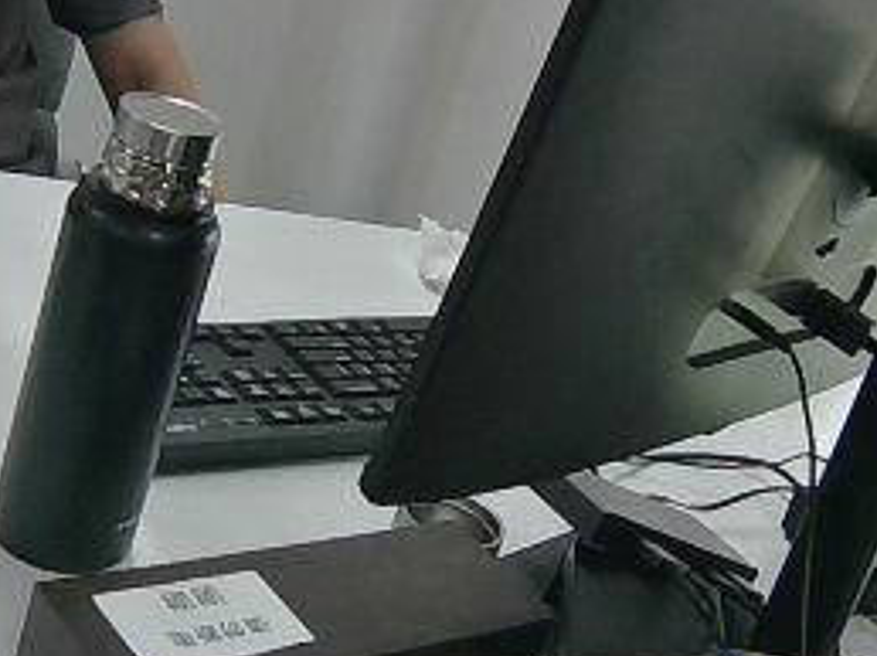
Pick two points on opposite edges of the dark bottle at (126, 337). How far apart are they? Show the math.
Physical span: about 6.4 cm
Edge pixels: (40, 313), (178, 352)
Span in pixels = sqrt((178 - 40)^2 + (352 - 313)^2) = 143 px
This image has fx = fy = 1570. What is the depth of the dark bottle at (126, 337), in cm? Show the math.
Distance from the camera = focal length * physical span / span in pixels = 1570 * 6.4 / 143 = 70.3 cm
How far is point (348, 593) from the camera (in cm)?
69.0
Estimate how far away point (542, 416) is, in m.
0.672
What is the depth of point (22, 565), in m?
0.745
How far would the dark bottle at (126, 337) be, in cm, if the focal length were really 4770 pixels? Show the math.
Distance from the camera = focal length * physical span / span in pixels = 4770 * 6.4 / 143 = 213.5 cm
